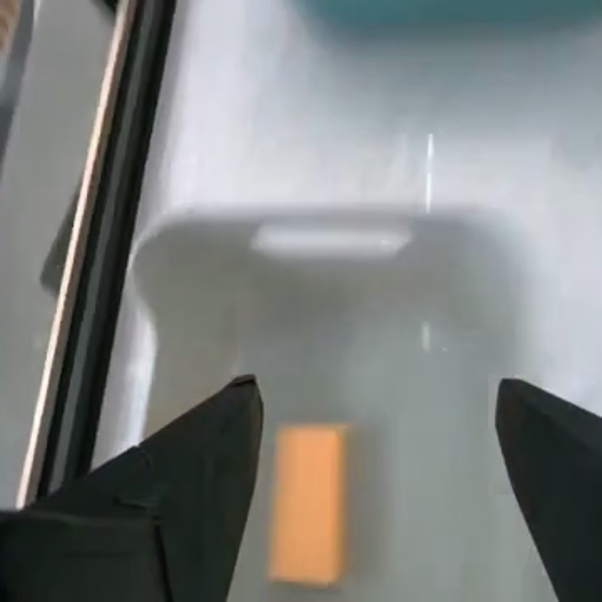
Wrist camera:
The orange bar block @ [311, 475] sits 13.3cm from the gripper's fingertips.
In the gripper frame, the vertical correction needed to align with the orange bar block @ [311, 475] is 9.1cm down.
